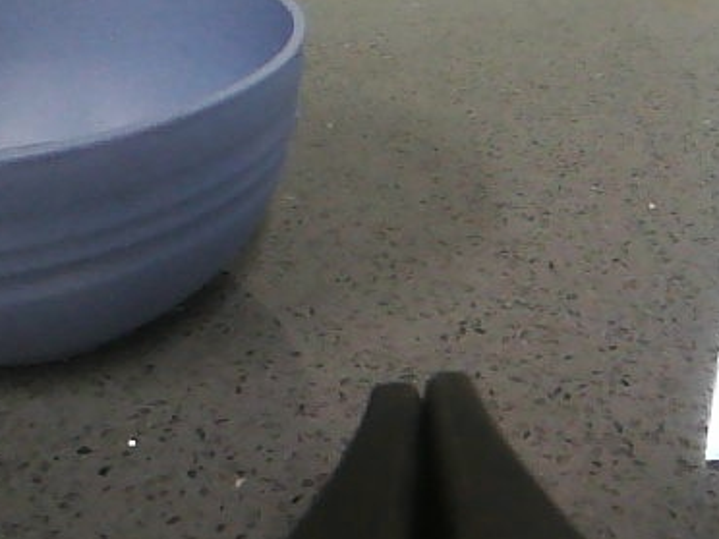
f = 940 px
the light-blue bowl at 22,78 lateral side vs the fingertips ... left
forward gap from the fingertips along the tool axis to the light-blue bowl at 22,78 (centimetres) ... 20.1
